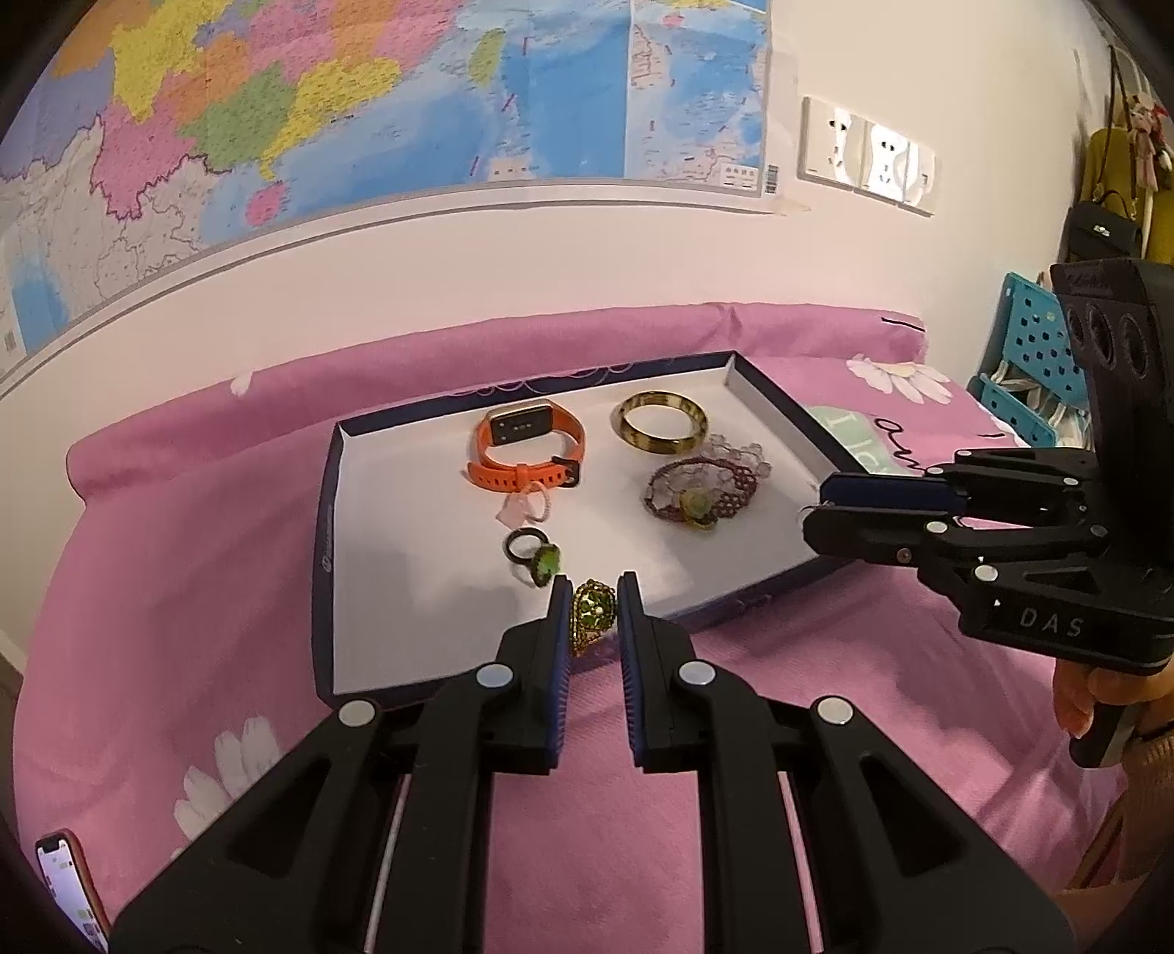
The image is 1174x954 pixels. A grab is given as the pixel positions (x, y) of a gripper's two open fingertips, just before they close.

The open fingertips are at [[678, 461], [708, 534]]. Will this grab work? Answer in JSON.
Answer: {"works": true}

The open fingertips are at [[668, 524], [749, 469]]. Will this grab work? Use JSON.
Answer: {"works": true}

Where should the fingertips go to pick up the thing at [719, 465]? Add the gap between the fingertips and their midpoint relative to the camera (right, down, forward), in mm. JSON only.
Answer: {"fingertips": [[653, 517], [774, 483]], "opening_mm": 84, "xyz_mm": [73, 15, 250]}

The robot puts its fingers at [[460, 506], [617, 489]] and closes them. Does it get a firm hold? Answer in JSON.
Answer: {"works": false, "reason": "slips"}

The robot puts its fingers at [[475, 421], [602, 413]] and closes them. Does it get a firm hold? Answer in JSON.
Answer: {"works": false, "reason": "slips"}

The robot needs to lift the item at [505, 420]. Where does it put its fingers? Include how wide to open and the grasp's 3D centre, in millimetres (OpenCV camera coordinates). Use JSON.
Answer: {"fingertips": [[462, 462], [602, 451]], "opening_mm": 86, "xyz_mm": [-35, -10, 269]}

